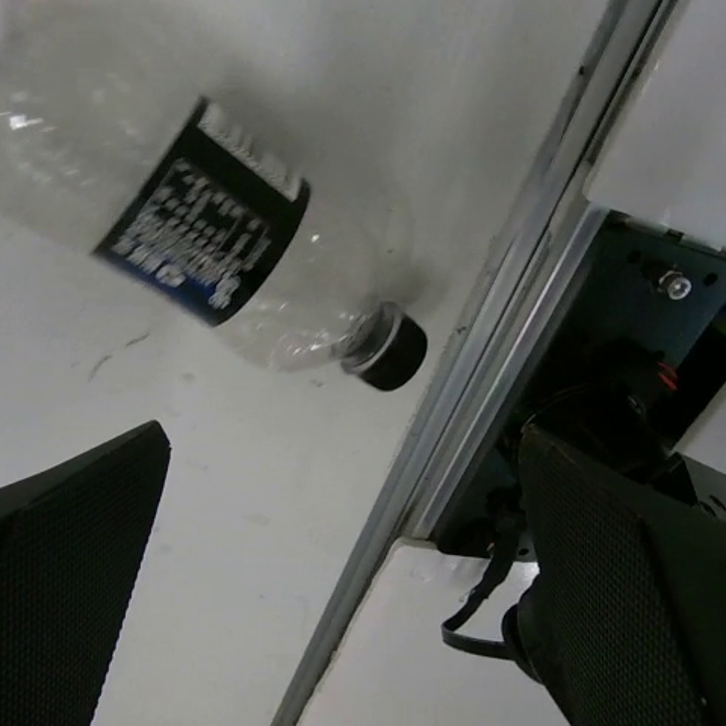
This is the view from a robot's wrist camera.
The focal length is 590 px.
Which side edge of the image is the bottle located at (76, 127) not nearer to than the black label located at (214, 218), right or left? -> Right
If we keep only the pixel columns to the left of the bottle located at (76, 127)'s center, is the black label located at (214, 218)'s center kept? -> No
